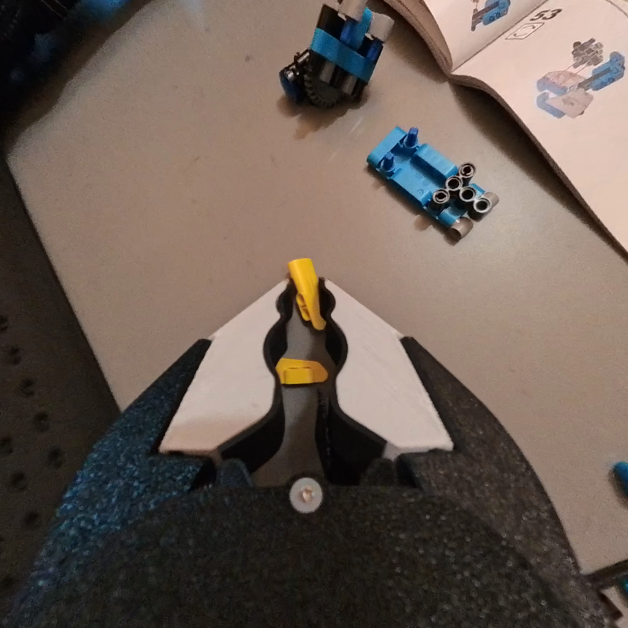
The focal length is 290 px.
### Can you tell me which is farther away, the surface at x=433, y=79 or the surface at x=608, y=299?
the surface at x=433, y=79

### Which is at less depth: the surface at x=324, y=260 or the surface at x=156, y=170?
the surface at x=324, y=260

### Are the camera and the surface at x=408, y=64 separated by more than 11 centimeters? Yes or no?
yes

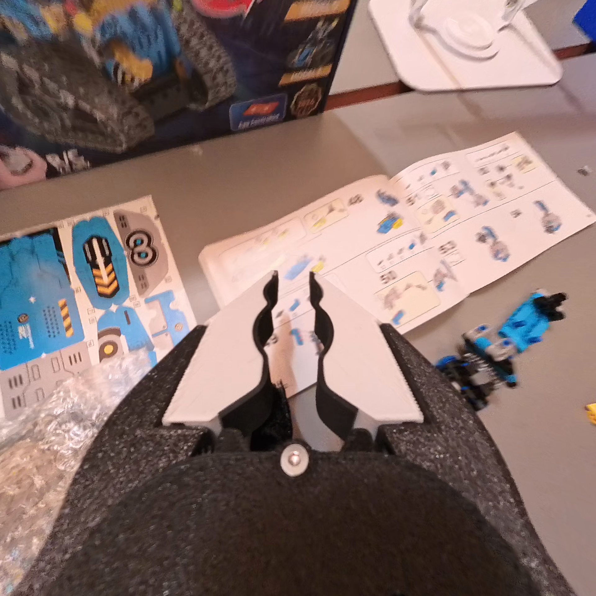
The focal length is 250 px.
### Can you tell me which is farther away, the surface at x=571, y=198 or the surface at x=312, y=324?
the surface at x=571, y=198

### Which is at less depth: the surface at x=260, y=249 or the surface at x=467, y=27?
the surface at x=260, y=249

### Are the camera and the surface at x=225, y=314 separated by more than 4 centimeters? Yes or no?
yes

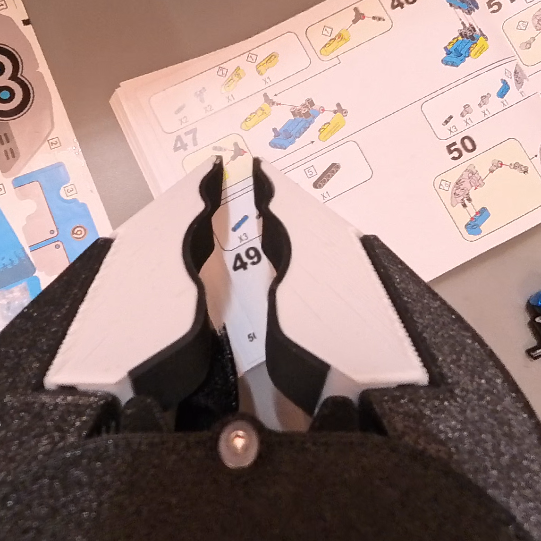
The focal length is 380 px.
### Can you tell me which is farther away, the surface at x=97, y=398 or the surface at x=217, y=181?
the surface at x=217, y=181

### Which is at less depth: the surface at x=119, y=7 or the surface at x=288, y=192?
the surface at x=288, y=192

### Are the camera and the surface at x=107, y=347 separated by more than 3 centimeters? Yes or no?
yes

